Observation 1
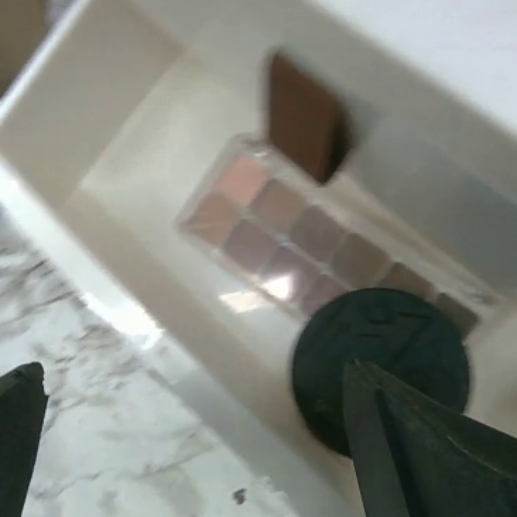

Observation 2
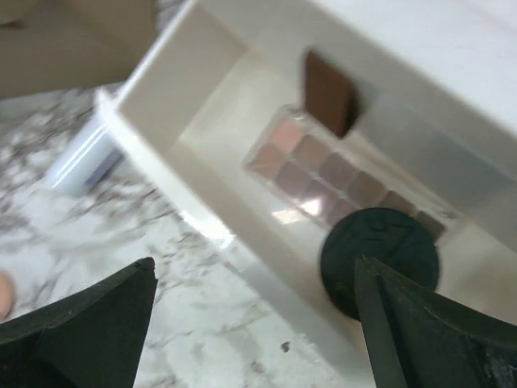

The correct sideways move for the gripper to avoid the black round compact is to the left.
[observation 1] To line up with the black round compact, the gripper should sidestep right.
